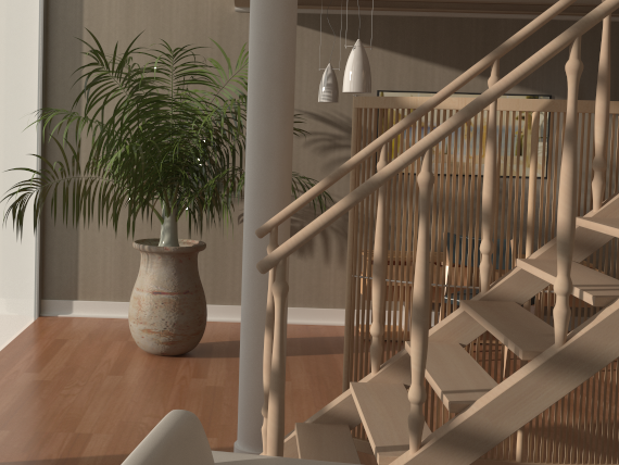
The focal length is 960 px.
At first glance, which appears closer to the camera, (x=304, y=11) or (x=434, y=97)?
(x=434, y=97)

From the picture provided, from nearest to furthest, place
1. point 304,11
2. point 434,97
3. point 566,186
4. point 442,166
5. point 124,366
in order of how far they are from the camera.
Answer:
point 566,186
point 434,97
point 442,166
point 124,366
point 304,11

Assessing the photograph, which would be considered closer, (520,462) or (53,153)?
(520,462)

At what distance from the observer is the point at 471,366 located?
11.4ft

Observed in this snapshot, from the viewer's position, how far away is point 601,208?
386cm

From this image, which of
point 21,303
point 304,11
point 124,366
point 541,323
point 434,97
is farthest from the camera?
point 304,11

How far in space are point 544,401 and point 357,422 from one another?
1092 mm

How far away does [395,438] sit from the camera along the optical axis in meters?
3.18

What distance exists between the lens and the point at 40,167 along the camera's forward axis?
7.15 metres

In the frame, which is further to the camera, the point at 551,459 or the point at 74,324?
the point at 74,324

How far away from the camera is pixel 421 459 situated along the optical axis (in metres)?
2.94

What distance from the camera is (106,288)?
7382 millimetres

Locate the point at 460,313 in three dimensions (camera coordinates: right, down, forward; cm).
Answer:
(59, 31, 385)

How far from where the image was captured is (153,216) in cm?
734

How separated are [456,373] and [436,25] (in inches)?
176

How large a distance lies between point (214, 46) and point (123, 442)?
3623 mm

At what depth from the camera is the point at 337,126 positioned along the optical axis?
289 inches

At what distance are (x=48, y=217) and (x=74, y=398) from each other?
8.01 feet

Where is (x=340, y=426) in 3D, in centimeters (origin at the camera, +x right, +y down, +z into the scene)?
(12, 76, 384)

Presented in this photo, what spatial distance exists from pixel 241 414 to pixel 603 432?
1.50 meters

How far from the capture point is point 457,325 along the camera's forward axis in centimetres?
386

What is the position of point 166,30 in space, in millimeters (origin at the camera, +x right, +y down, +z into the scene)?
(-1082, -1530, 7194)

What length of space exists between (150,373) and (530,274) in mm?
2749
